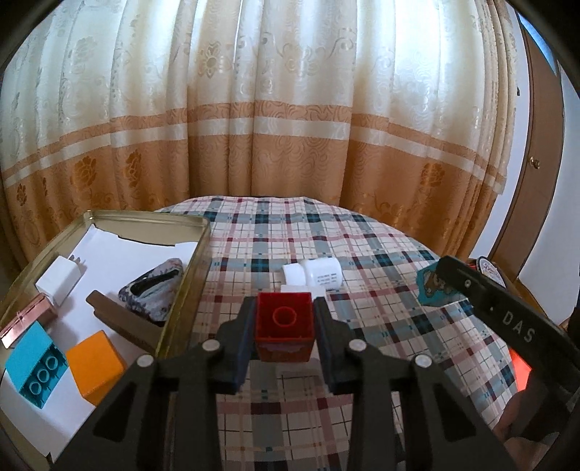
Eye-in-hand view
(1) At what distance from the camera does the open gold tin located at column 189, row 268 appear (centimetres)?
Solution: Its depth is about 16.5 cm.
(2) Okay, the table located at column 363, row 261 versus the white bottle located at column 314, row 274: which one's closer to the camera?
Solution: The white bottle, by the look of it.
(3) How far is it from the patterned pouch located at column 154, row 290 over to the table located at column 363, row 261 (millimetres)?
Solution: Around 241 mm.
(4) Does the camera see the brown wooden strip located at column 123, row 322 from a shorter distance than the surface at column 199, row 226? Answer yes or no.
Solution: Yes
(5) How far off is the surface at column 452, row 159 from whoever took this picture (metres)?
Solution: It's about 0.460 m away.
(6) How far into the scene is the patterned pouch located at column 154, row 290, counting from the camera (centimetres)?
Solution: Depth: 15.2 cm.
